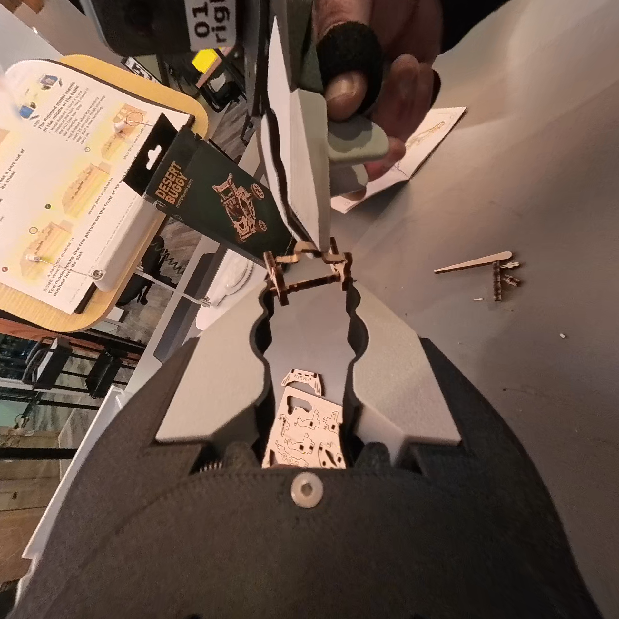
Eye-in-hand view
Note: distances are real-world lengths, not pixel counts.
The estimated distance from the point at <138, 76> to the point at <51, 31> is 603.1 centimetres.
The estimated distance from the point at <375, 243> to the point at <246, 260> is 23.4 centimetres.
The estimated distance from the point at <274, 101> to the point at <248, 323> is 11.0 centimetres.
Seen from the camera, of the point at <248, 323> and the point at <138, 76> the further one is the point at <138, 76>.
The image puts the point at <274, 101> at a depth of 12.6 centimetres.
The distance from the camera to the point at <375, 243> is 28.5 centimetres.
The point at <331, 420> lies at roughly 23.1 centimetres from the camera.
